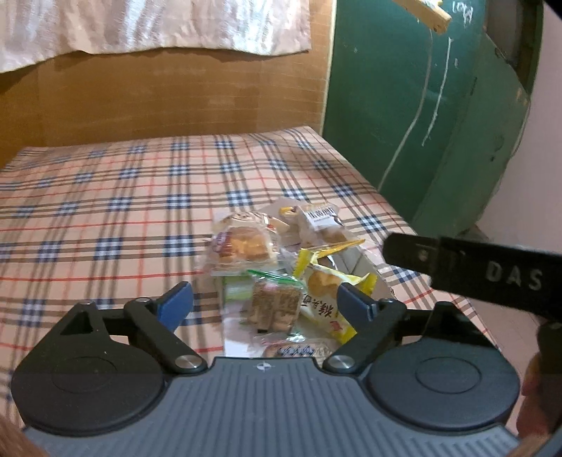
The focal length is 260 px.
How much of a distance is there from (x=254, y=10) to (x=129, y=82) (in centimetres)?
42.5

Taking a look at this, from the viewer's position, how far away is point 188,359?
2.54 inches

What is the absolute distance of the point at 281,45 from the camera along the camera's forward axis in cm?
69.1

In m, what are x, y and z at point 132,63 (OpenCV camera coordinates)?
(-0.397, -0.476, 0.541)

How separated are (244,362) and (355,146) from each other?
0.864 m

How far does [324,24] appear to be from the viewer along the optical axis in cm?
68.3

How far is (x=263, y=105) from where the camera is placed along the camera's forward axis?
0.818m

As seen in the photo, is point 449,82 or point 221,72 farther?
point 221,72

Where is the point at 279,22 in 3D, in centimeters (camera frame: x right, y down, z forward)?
(1.6, -66.7, 63.2)

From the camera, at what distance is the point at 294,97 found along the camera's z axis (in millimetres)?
841

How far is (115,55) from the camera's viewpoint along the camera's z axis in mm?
497

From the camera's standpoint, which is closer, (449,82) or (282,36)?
(449,82)

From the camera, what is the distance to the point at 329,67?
80.2cm

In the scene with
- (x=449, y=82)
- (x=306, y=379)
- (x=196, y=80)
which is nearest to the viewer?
(x=306, y=379)

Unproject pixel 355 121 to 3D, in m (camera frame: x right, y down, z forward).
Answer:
(0.269, -0.369, 0.788)

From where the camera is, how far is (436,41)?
43.6 cm

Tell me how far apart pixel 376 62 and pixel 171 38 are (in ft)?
2.011

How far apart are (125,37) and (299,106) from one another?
64.1cm

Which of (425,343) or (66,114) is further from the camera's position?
(66,114)

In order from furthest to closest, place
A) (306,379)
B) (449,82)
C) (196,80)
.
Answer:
(196,80) > (449,82) > (306,379)

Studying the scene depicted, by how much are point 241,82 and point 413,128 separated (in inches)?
21.16

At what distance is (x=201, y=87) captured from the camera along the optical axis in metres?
0.690

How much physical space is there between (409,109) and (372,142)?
170 mm
